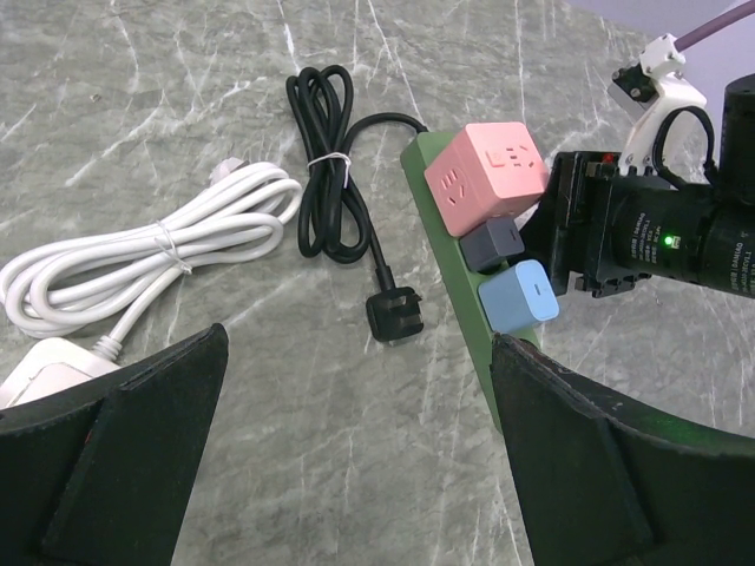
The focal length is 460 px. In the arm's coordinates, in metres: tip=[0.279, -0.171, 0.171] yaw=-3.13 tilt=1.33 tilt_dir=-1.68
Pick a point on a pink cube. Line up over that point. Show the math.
Pink cube: at (488, 173)
Spot straight below the gripper: (251, 408)
Gap right in the image ~ 0.118 m
Gap up in the image ~ 0.149 m
Image right, in the arm's axes = (cos(yaw), sin(yaw)) = (cos(-3.13), sin(-3.13)) = (-1.000, -0.012)
Image up, in the arm's axes = (-sin(yaw), cos(yaw)) = (0.012, -1.000)
Move = gap right * image right + gap up * image up = 0.118 * (-1.000, -0.012) + 0.149 * (0.012, -1.000) = (-0.116, -0.150) m
Target = tip + move = (0.279, -0.171) + (-0.116, -0.150) = (0.163, -0.321) m
Distance to move = sqrt((-0.116)**2 + (-0.150)**2) = 0.190 m
Lined up before moving (within 0.02 m)? 0.190 >= 0.02, so no
